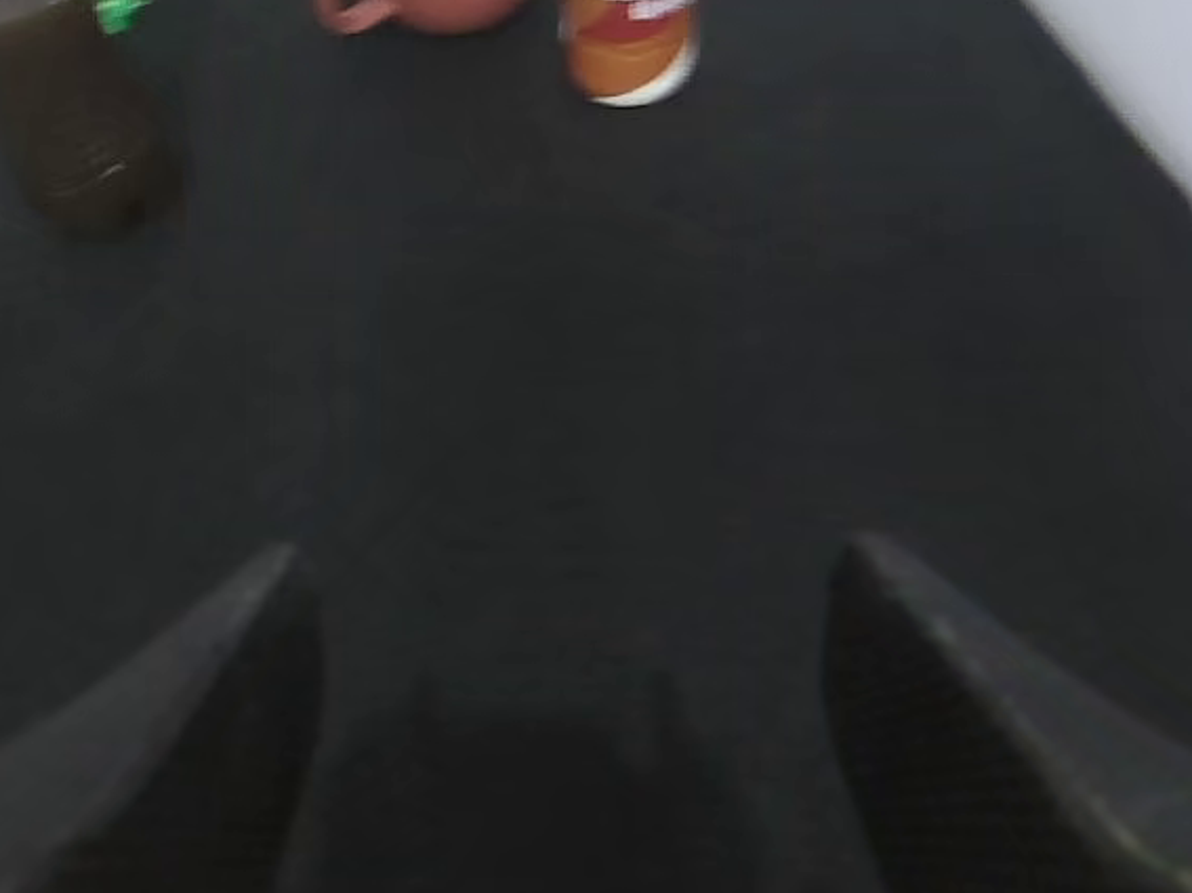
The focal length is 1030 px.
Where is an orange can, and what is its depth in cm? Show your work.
Location: (629, 17)
Edge pixels: (560, 23), (696, 23)
Apparent size = 696 - 560 = 136 px
Physical size ≈ 5.2 cm
Distance from the camera = focal length * physical size / apparent size = 1030 * 5.2 / 136 = 39.4 cm
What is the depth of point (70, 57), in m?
0.340
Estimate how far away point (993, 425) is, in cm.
31.1
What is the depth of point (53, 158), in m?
0.361
